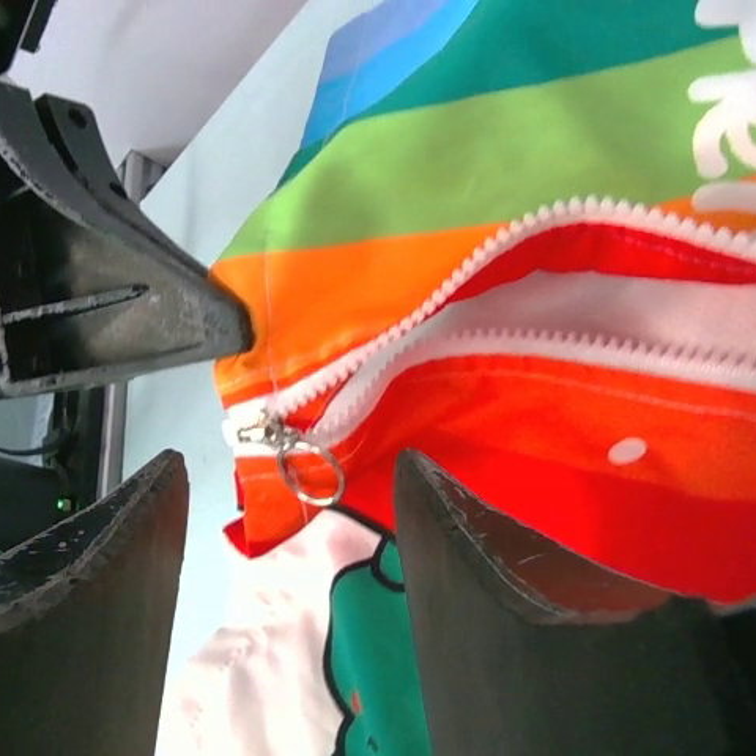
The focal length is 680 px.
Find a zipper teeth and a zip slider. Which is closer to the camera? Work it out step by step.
Zipper teeth: at (592, 208), depth ≈ 15.4 cm
Zip slider: at (268, 433), depth ≈ 19.0 cm
Comparison: 15.4 < 19.0
Closer: zipper teeth
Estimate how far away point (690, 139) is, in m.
0.161
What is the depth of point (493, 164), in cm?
17.1
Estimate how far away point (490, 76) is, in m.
0.176
